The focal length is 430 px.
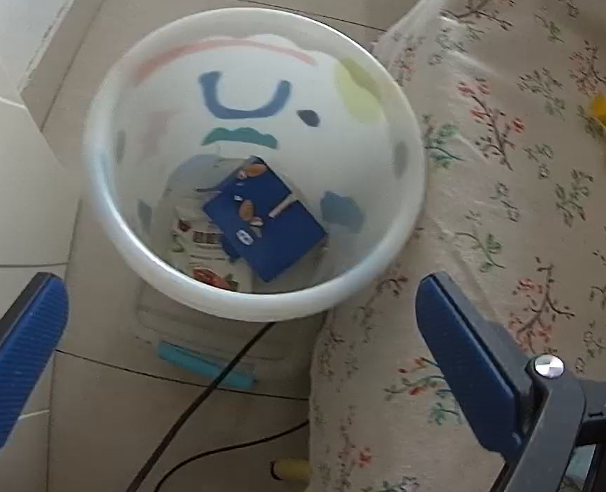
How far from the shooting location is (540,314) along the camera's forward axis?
0.717 feet

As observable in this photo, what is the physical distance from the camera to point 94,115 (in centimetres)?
20.1

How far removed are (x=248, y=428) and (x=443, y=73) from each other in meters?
0.413

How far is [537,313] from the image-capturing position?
218 mm

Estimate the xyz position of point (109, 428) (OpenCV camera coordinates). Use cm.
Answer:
(-20.9, 22.1, 42.9)

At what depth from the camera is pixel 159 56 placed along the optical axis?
229mm

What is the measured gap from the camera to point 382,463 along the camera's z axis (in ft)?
0.605

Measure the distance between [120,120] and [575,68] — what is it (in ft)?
1.159

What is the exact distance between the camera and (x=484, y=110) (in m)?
0.244

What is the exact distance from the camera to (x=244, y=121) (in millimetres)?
346

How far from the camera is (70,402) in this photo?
16.68 inches

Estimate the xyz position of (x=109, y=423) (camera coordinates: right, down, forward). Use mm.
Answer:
(-209, 214, 430)

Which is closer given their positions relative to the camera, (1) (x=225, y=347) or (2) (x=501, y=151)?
(2) (x=501, y=151)

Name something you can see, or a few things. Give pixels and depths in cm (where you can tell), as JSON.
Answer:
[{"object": "blue packet", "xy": [266, 226], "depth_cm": 36.4}, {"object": "white bin", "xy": [259, 167], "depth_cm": 37.6}, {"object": "black cable", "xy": [174, 430]}]

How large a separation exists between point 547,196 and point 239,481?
0.425 metres

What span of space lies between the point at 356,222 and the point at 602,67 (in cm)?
26.6

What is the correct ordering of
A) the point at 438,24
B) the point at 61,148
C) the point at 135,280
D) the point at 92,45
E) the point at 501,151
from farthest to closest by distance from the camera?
the point at 92,45, the point at 61,148, the point at 135,280, the point at 438,24, the point at 501,151

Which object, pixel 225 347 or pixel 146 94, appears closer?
pixel 146 94
